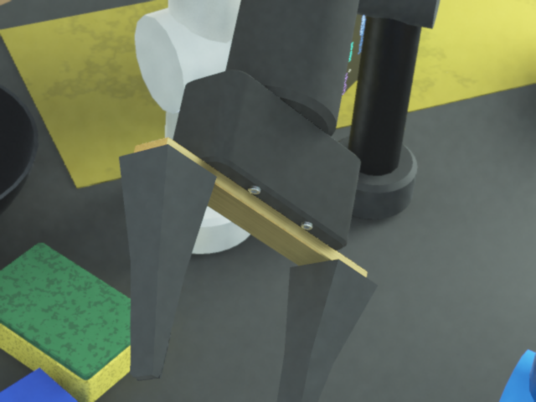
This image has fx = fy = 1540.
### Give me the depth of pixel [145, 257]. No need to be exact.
58 cm

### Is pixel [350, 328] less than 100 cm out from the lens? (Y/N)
Y

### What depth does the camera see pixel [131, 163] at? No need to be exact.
60 cm

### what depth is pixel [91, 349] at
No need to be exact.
101 cm

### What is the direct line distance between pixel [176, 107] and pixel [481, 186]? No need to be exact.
29 cm

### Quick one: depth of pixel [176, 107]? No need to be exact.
104 cm

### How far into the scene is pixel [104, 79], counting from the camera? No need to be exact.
127 cm

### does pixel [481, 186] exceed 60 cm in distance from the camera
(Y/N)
Y

